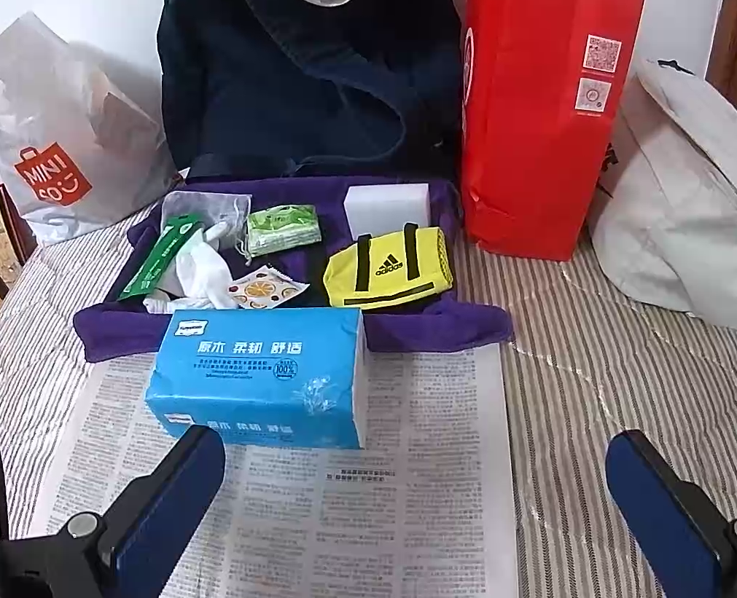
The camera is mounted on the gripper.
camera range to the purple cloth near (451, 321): 345 millimeters
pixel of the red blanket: no red blanket visible
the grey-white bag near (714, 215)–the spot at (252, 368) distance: 368 millimeters
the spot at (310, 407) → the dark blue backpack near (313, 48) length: 354 millimeters
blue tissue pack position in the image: (262, 376)
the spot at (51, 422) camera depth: 346 millimeters
